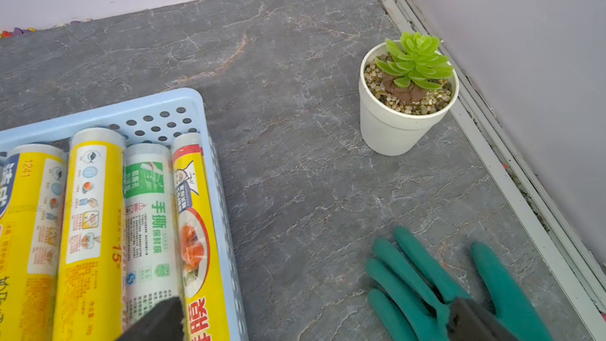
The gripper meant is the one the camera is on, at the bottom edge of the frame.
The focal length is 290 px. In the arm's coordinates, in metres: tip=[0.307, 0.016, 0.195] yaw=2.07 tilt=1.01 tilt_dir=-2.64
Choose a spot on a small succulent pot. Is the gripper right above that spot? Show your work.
Small succulent pot: pixel (407, 95)
Spot straight below the gripper: (311, 336)
Error right in the picture ≈ 0.088 m
Error up in the picture ≈ 0.182 m
Picture right, in the arm's axes = (cos(yaw), sin(yaw)) = (cos(2.07), sin(2.07)) = (-0.479, 0.878)
Picture up, in the arm's axes = (-sin(yaw), cos(yaw)) = (-0.878, -0.479)
Move = error right · picture right + error up · picture up = 0.088 · (-0.479, 0.878) + 0.182 · (-0.878, -0.479) = (-0.202, -0.010) m
Goal = tip + move = (0.307, 0.016) + (-0.202, -0.010) = (0.105, 0.006) m
Distance to move = √((-0.202)² + (-0.010)²) = 0.202 m
Lined up (within 0.02 m)? 0.202 ≥ 0.02, so no
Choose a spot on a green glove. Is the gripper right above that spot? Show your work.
Green glove: pixel (426, 306)
Spot straight below the gripper: (311, 336)
Error right in the picture ≈ 0.100 m
Error up in the picture ≈ 0.022 m
Picture right, in the arm's axes = (cos(yaw), sin(yaw)) = (cos(2.07), sin(2.07)) = (-0.479, 0.878)
Picture up, in the arm's axes = (-sin(yaw), cos(yaw)) = (-0.878, -0.479)
Move = error right · picture right + error up · picture up = 0.100 · (-0.479, 0.878) + 0.022 · (-0.878, -0.479) = (-0.067, 0.077) m
Goal = tip + move = (0.307, 0.016) + (-0.067, 0.077) = (0.240, 0.093) m
Distance to move = √((-0.067)² + 0.077²) = 0.102 m
Lined up (within 0.02 m)? 0.102 ≥ 0.02, so no
